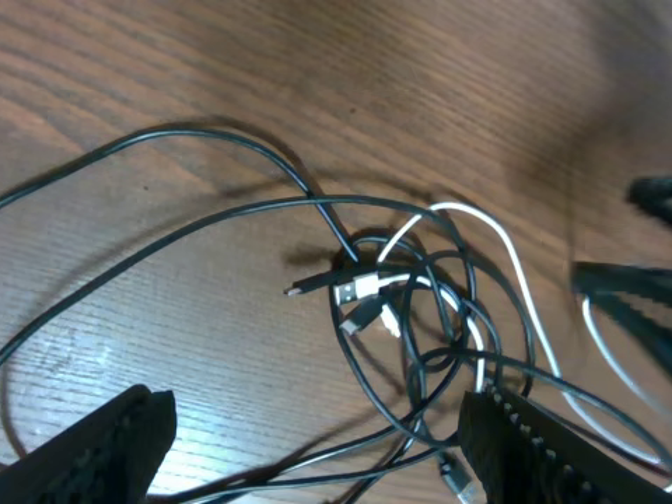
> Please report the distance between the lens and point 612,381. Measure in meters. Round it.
0.35 m
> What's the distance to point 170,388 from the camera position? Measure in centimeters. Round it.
25 cm
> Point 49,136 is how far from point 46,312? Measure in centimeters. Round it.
9 cm
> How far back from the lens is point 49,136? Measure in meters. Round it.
0.22 m
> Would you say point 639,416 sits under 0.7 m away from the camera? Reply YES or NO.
YES
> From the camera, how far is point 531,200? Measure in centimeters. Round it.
31 cm
